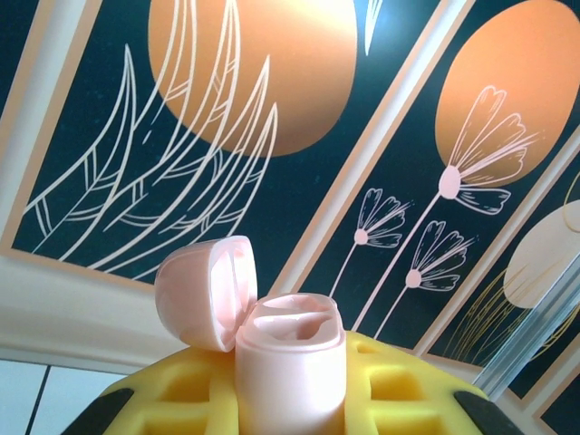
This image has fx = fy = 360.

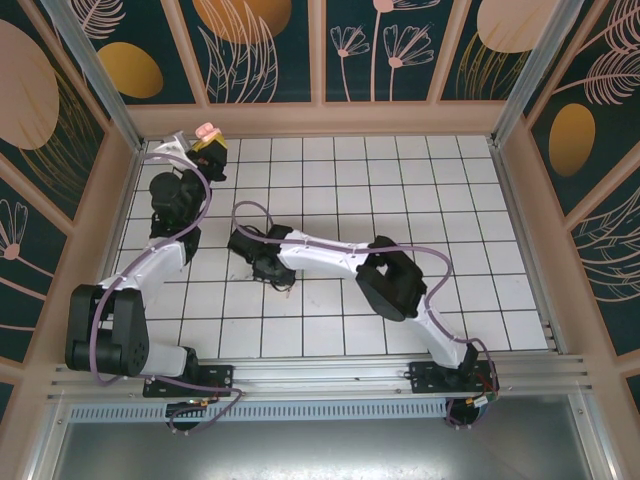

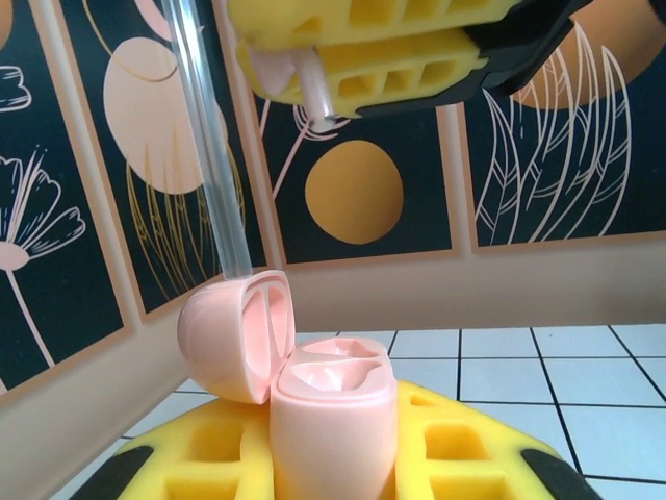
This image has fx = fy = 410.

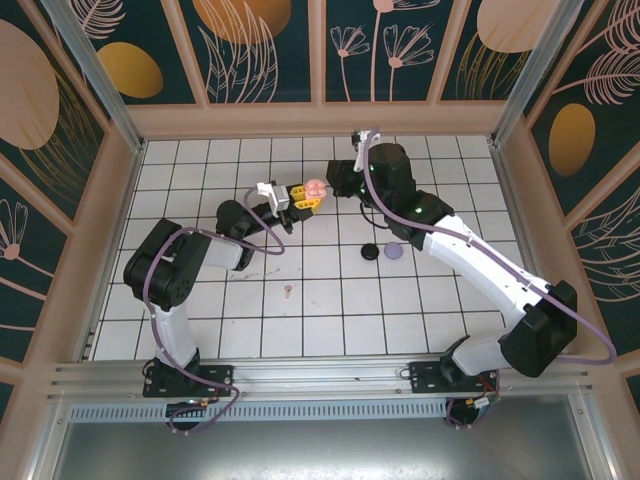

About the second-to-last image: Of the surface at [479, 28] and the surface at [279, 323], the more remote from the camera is the surface at [479, 28].
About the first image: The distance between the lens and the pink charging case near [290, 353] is 59 mm.
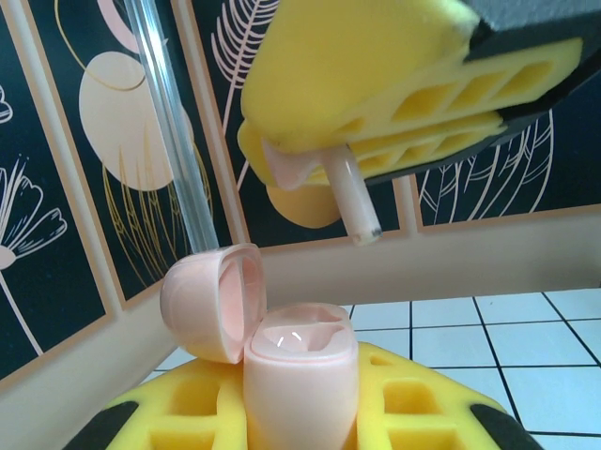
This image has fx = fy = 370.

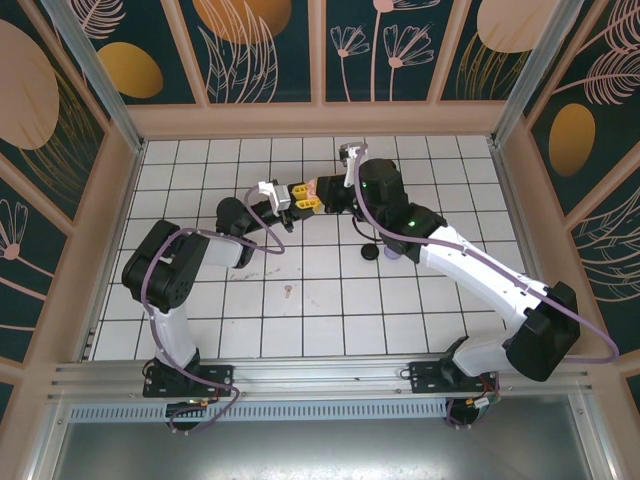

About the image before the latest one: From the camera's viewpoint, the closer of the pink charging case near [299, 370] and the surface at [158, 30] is the pink charging case near [299, 370].
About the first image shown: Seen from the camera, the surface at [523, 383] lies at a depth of 768 mm.
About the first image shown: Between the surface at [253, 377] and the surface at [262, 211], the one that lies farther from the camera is the surface at [262, 211].
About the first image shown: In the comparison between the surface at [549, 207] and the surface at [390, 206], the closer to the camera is the surface at [390, 206].
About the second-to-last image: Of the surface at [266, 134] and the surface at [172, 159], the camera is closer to the surface at [266, 134].
